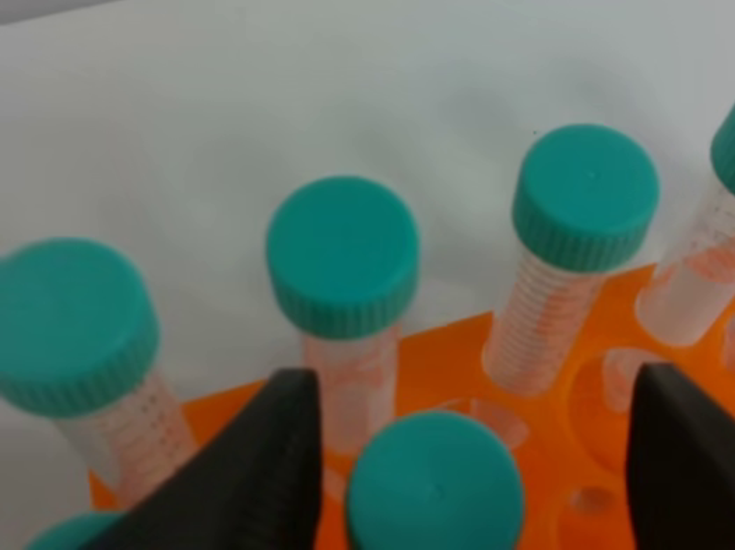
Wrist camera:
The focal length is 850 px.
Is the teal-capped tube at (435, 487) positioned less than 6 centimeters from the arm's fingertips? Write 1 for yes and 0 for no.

1

